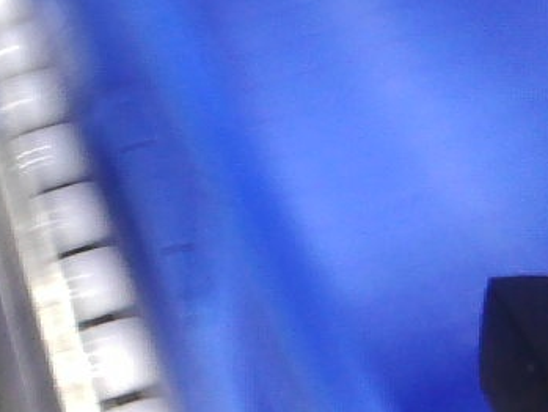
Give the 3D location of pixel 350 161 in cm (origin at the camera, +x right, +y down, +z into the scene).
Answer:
(3.7, -2.2, 38.7)

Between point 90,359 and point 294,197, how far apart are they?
119mm

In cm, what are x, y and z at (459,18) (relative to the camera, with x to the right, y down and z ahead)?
(10.3, -10.5, 43.8)

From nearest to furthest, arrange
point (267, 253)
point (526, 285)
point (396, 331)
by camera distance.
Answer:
point (526, 285), point (267, 253), point (396, 331)

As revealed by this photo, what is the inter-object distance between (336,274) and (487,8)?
0.19 m

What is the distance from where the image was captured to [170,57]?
0.611 feet

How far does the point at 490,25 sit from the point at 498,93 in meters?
0.05

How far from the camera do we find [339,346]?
6.21 inches

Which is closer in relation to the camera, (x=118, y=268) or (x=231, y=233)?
(x=231, y=233)

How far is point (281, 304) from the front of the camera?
0.537 feet

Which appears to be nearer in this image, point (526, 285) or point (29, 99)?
point (526, 285)

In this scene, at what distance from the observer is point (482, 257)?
0.38 metres

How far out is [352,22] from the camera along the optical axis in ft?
1.39

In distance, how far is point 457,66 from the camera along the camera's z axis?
1.385 feet

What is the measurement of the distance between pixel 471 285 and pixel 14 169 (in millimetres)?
226

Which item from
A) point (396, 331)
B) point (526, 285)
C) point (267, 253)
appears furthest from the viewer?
point (396, 331)

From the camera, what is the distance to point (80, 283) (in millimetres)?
363

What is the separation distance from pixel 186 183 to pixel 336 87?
20.7 cm

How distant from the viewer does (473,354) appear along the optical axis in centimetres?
35.9

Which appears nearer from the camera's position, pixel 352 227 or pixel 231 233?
pixel 231 233

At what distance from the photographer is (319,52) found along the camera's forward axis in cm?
41.1

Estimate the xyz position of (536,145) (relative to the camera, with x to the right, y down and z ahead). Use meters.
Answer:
(0.130, -0.031, 0.402)

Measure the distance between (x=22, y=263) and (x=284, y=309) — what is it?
0.23 metres
